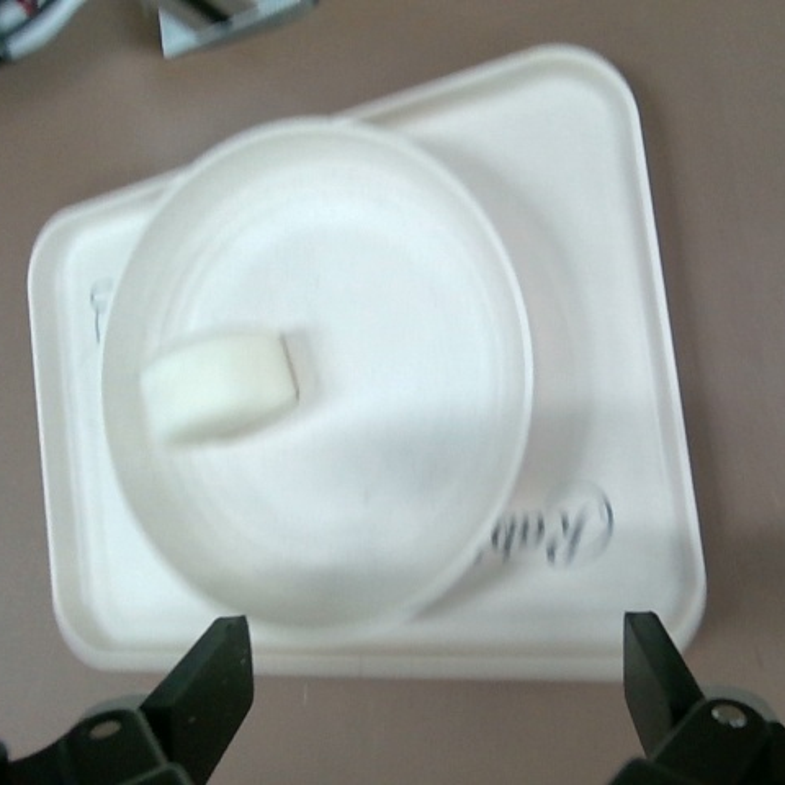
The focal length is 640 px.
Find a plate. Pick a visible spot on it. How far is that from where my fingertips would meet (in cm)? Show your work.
Where the fingertips would meet: at (438, 625), depth ≈ 16.4 cm
Plate: at (321, 233), depth ≈ 26.4 cm
Ahead = object depth − fingertip depth = 26.4 − 16.4 = 10.0 cm
Right of the fingertips ≈ -5.5 cm
Down from the fingertips ≈ -12.7 cm
Straight-line distance = √(ahead² + right² + down²) = √(10.0² + (-5.5)² + (-12.7)²) = 17.1 cm
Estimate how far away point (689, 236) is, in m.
0.220
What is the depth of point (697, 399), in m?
0.219
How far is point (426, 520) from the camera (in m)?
0.247
